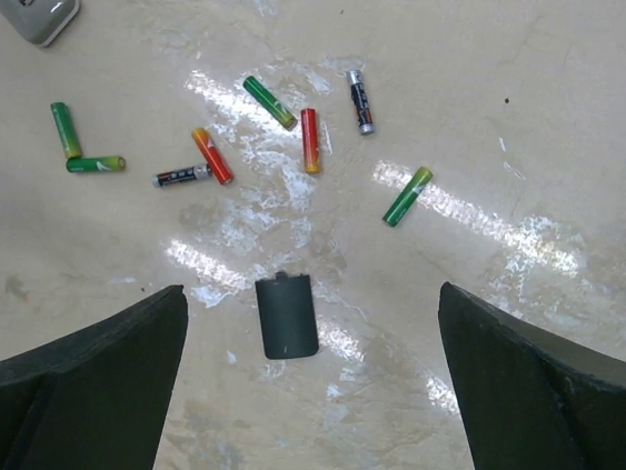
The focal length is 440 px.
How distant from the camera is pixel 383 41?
11.62 inches

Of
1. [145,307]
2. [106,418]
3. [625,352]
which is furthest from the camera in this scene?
[625,352]

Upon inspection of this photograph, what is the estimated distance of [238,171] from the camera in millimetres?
312

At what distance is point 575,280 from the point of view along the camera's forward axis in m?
0.28

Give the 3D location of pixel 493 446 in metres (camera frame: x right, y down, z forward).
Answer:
(0.043, 0.050, 0.102)

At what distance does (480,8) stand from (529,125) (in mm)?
83

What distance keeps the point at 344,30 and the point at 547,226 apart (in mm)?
187

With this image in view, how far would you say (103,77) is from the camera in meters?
0.33

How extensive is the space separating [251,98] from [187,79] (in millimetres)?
51

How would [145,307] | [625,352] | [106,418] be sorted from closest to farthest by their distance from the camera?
[106,418] → [145,307] → [625,352]

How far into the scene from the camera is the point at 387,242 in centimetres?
29.5

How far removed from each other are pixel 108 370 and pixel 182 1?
0.999 feet

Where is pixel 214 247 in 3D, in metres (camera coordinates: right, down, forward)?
(-0.071, 0.009, 0.315)

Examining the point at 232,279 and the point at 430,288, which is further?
the point at 232,279

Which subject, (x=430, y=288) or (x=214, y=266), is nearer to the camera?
(x=430, y=288)

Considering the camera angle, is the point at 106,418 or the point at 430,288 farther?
the point at 430,288

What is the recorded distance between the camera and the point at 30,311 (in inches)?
13.36

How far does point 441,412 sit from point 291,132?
0.710 feet

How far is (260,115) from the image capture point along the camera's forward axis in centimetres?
30.9

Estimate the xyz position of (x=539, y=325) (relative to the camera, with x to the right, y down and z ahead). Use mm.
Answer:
(147, 58, 279)

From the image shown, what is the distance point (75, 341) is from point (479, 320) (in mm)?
96

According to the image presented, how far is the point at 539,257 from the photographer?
0.916ft

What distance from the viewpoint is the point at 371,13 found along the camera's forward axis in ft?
0.97
